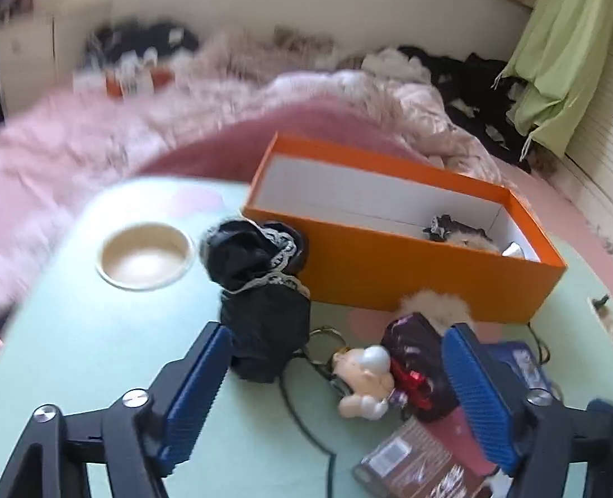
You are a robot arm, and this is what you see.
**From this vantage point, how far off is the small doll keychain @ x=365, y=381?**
16.5 cm

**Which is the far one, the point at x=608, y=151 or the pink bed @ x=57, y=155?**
the point at x=608, y=151

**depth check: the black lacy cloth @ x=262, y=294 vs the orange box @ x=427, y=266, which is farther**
the orange box

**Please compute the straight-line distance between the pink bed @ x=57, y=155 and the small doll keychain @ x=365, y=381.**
81.1 cm

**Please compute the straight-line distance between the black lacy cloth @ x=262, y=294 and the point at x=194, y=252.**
10.9 cm

